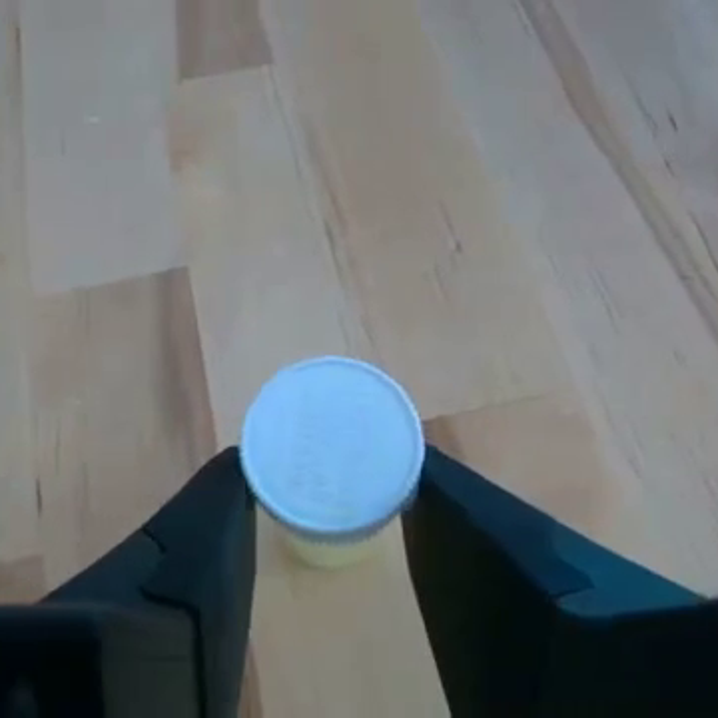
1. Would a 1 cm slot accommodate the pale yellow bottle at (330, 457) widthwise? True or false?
False
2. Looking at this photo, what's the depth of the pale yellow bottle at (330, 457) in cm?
8.9 cm
